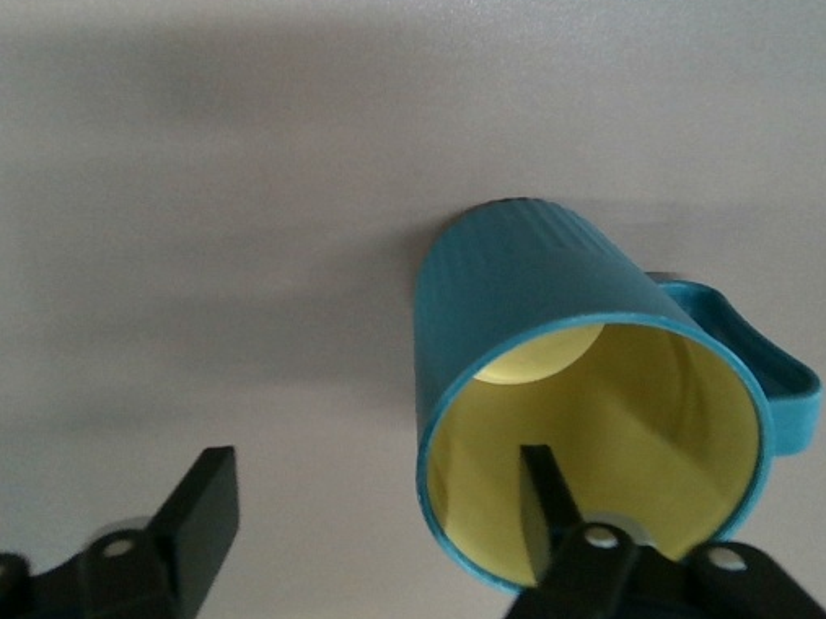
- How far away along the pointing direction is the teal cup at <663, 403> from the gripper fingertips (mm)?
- 23 millimeters
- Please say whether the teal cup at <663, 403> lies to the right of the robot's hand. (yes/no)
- Yes
